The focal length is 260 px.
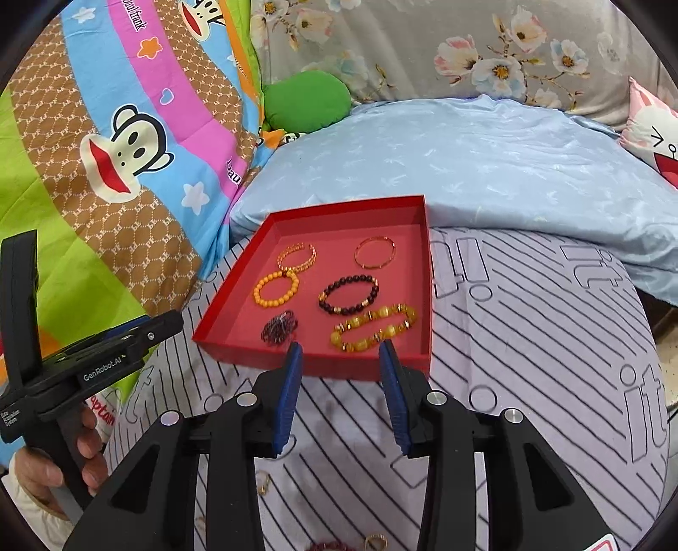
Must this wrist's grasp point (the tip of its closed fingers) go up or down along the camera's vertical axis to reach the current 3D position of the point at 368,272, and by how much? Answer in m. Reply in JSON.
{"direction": "up", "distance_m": 0.052}

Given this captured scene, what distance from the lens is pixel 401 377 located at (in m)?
0.089

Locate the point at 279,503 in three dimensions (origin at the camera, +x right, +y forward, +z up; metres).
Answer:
(-0.051, 0.158, -0.181)

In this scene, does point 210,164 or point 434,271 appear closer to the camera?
point 434,271

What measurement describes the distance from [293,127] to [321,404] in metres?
0.895

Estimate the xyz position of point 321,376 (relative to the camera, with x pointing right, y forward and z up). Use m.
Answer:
(-0.017, 0.234, -0.084)

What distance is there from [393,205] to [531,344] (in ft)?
0.820

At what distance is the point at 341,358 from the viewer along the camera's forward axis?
195 mm

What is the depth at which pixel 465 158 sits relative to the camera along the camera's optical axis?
41.7cm

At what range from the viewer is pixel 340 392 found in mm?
222

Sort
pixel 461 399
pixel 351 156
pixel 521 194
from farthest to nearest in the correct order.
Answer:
pixel 351 156 → pixel 521 194 → pixel 461 399

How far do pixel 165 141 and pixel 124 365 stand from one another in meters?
0.488

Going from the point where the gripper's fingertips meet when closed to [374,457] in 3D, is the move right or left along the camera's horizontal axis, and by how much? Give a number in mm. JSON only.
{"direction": "right", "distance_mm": 26}

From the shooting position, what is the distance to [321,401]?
0.722 ft

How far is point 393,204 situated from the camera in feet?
1.139

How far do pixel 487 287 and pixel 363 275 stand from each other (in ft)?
0.477

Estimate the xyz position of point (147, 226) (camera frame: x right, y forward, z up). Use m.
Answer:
(-0.315, 0.336, 0.097)

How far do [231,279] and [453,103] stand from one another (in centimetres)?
93.9

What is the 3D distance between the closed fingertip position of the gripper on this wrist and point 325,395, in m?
0.115

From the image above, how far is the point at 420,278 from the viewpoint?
0.956 feet

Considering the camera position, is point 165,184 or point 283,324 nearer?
point 283,324

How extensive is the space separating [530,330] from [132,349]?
1.044 feet

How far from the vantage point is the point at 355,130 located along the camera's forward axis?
68.9 centimetres

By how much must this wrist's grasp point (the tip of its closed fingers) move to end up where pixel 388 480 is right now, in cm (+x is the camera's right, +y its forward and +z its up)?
(3.6, 2.8, -11.2)

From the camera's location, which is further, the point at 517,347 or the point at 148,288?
the point at 148,288

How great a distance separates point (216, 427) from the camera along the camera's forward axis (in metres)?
0.062

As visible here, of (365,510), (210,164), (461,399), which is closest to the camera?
(365,510)
